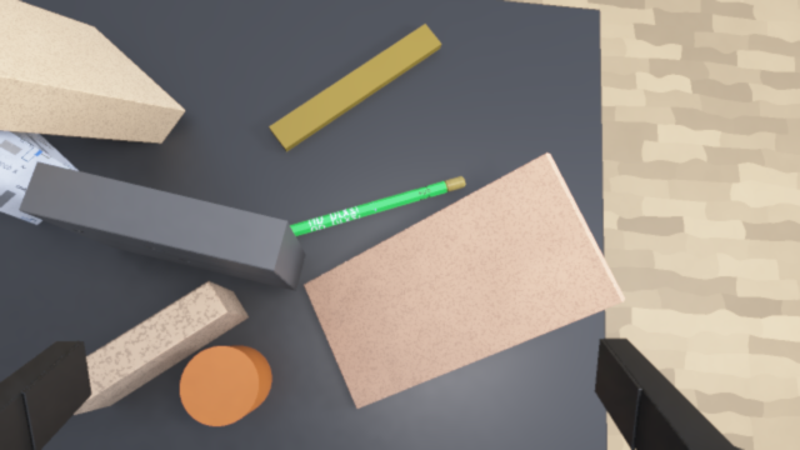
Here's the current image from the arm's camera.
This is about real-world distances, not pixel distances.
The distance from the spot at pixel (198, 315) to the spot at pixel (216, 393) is 1.7 inches.
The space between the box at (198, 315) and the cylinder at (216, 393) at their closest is 0.3 inches.
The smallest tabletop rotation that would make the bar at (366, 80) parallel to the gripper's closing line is 37°.
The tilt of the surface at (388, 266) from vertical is 57°.
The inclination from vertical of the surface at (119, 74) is 22°.
